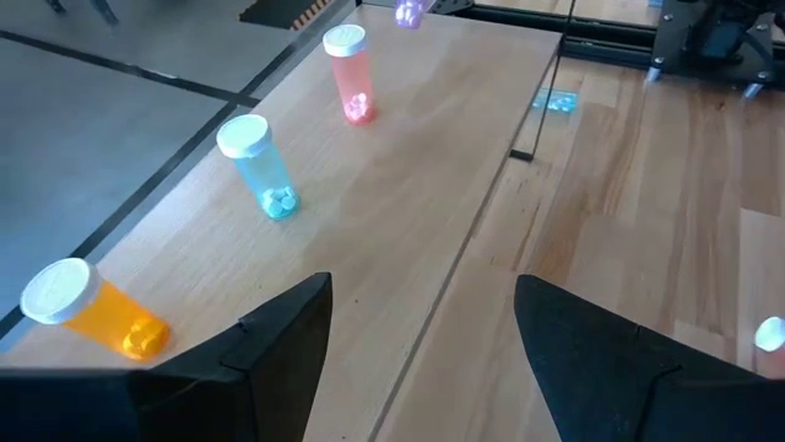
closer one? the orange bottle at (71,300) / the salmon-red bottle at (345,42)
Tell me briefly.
Pretty sure it's the orange bottle.
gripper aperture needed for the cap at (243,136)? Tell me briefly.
Probably around 1.1 inches.
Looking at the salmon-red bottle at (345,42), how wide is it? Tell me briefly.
My estimate is 0.9 inches.
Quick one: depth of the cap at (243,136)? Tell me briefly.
Around 7.8 inches.
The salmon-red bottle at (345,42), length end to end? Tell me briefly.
About 2.6 inches.
